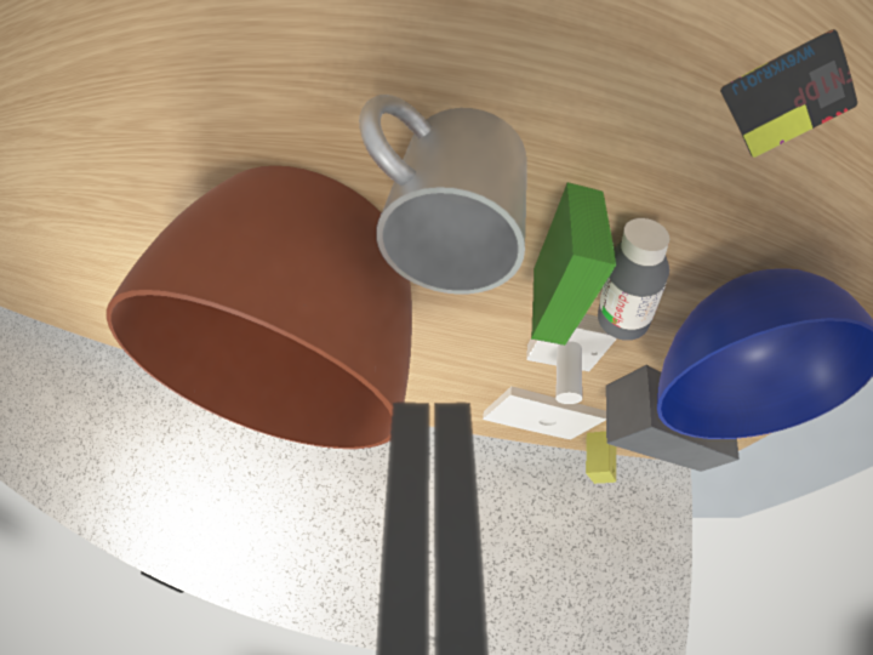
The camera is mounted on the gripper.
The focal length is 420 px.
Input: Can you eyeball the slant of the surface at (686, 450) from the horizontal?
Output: About 0°.
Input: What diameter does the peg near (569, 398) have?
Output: About 2 centimetres.
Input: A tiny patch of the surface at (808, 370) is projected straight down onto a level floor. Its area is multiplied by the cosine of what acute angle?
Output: About 61°.
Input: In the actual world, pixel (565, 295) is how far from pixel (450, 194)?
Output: About 10 centimetres.
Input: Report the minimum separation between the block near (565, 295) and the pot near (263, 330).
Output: About 8 centimetres.
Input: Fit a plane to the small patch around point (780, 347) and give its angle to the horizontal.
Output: About 41°.
